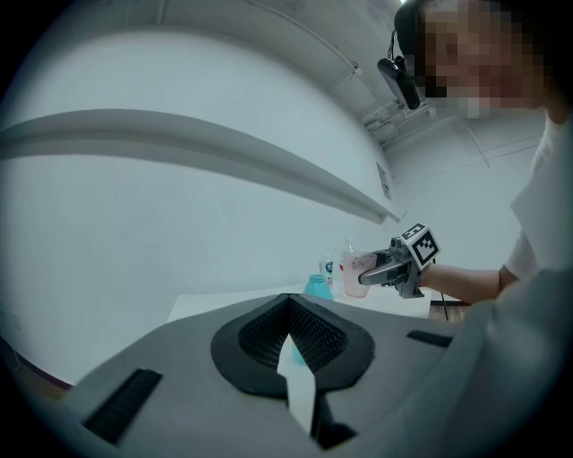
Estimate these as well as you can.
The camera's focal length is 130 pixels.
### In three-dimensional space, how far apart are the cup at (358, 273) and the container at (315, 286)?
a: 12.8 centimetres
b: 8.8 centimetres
a

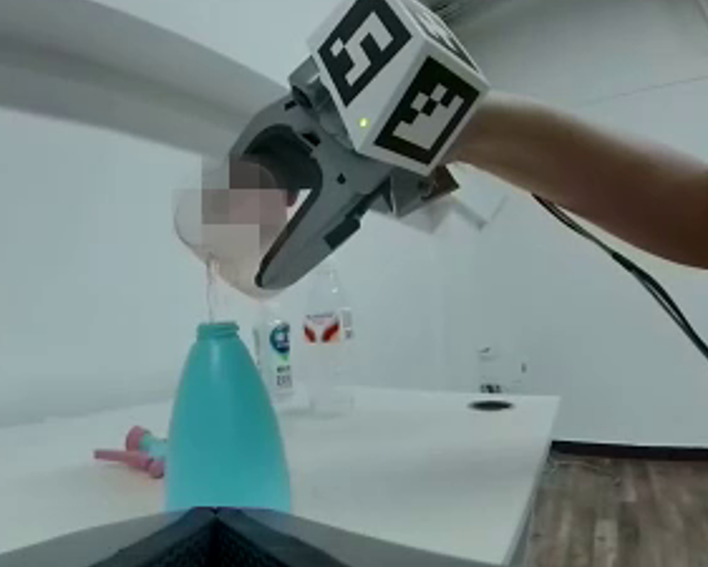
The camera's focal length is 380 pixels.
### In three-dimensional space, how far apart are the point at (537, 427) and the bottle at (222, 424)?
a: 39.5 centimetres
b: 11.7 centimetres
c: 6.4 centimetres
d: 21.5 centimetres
a

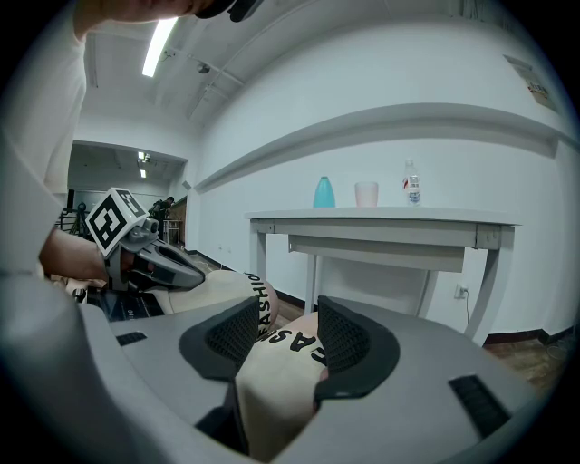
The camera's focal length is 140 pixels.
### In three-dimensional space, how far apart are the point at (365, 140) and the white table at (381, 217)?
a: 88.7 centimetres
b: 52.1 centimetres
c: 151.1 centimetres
a

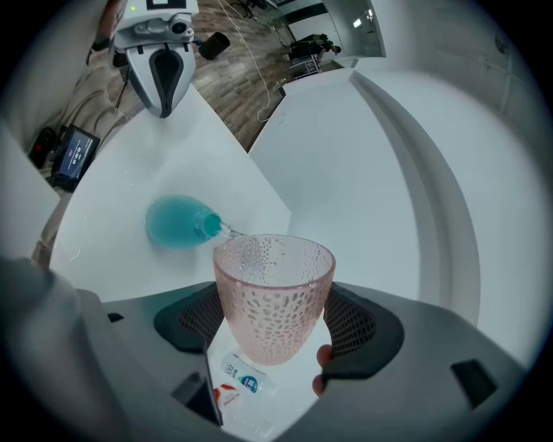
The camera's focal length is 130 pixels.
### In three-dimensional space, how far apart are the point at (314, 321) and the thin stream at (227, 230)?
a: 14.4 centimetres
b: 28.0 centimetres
b

